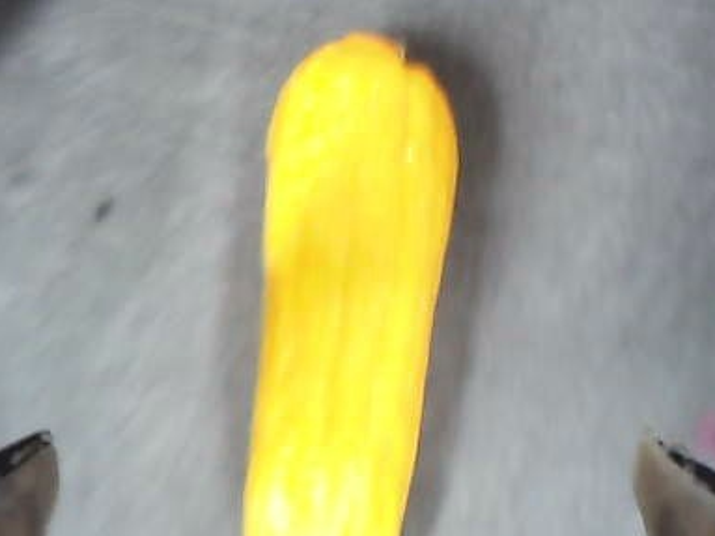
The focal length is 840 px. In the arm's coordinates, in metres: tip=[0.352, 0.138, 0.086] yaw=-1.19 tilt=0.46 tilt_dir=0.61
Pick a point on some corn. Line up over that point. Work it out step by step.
Corn: at (342, 344)
Spot straight below the gripper: (383, 433)
Offset right in the picture ≈ -0.009 m
Offset up in the picture ≈ 0.019 m
Picture right, in the arm's axes = (cos(yaw), sin(yaw)) = (cos(-1.19), sin(-1.19)) = (0.372, -0.928)
Picture up, in the arm's axes = (-sin(yaw), cos(yaw)) = (0.928, 0.372)
Move = offset right · picture right + offset up · picture up = -0.009 · (0.372, -0.928) + 0.019 · (0.928, 0.372) = (0.014, 0.015) m
Goal = tip + move = (0.352, 0.138) + (0.014, 0.015) = (0.366, 0.153) m
Distance to move = √(0.014² + 0.015²) = 0.021 m
Lined up already (within 0.02 m)? 0.021 ≥ 0.02, so no
